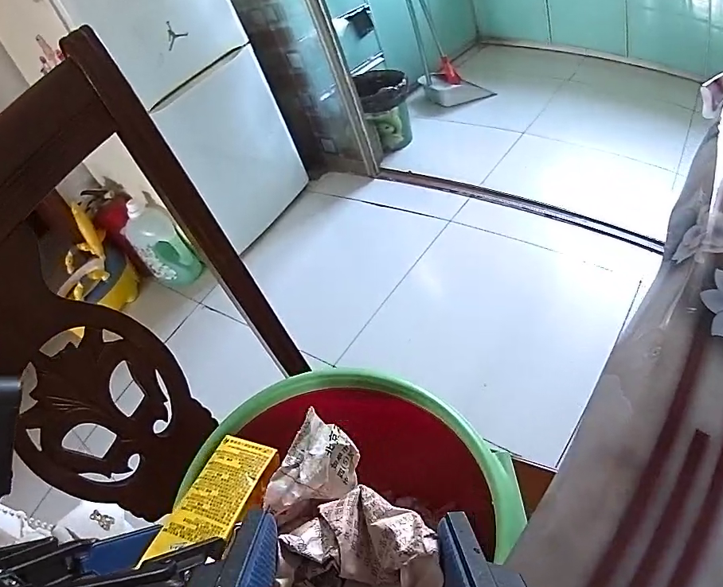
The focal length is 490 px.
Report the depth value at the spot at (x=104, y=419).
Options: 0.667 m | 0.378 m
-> 0.378 m
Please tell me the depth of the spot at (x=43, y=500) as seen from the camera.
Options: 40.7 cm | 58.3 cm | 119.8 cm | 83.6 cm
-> 119.8 cm
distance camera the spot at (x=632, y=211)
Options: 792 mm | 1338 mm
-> 1338 mm
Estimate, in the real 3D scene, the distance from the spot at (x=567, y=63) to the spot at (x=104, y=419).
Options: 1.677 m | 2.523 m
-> 2.523 m
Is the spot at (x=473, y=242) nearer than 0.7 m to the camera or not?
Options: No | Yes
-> No
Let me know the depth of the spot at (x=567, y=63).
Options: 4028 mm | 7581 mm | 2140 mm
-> 2140 mm
